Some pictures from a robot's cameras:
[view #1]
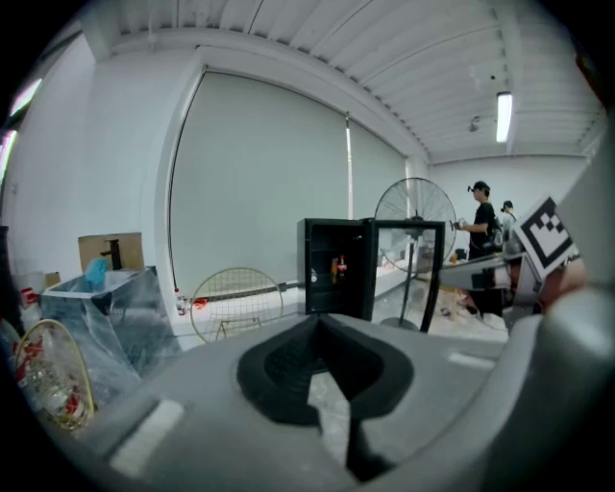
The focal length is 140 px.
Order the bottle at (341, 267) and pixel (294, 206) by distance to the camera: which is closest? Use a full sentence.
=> In the comparison between the bottle at (341, 267) and pixel (294, 206), the closer to the camera is the bottle at (341, 267).
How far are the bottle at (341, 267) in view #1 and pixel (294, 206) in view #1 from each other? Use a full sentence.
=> A string stretched from the bottle at (341, 267) in view #1 to pixel (294, 206) in view #1 would measure 2.5 ft.
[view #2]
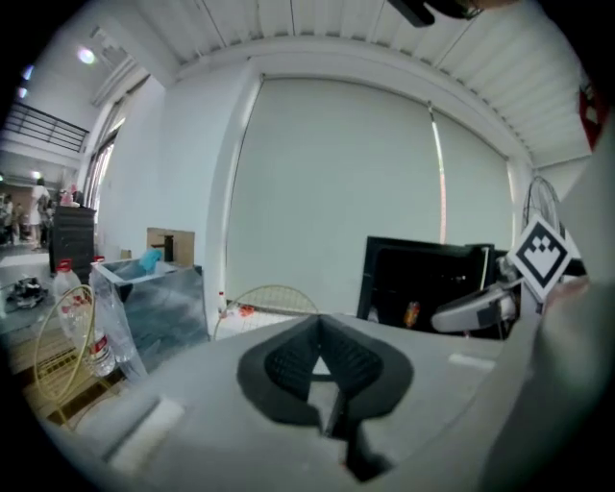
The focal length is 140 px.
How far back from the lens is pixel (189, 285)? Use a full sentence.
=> Along the camera's viewing axis, pixel (189, 285) is 2.2 ft out.
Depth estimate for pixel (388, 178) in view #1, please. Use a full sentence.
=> From the lens, pixel (388, 178) in view #1 is about 7.1 ft away.
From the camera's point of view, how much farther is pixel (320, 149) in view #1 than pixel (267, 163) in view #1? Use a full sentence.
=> From the camera, pixel (320, 149) in view #1 is more distant than pixel (267, 163) in view #1 by 0.9 ft.
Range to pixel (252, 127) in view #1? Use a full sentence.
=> Along the camera's viewing axis, pixel (252, 127) in view #1 is 3.4 ft out.
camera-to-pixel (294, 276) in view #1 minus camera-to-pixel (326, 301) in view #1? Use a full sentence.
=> The depth gap between pixel (326, 301) in view #1 and the farther pixel (294, 276) in view #1 is 1.3 ft.
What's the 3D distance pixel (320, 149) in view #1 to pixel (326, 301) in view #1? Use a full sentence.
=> In the real scene, pixel (320, 149) in view #1 and pixel (326, 301) in view #1 are separated by 5.0 ft, point to point.
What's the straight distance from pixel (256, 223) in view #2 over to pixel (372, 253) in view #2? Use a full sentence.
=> Pixel (256, 223) in view #2 and pixel (372, 253) in view #2 are 2.9 ft apart.
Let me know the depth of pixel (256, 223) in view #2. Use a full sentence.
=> By my estimate, pixel (256, 223) in view #2 is 3.4 ft from the camera.
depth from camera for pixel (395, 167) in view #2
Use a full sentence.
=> The estimated depth of pixel (395, 167) in view #2 from the camera is 3.3 ft.
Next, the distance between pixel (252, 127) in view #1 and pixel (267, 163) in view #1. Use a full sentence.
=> The vector from pixel (252, 127) in view #1 to pixel (267, 163) in view #1 has a length of 1.3 ft.
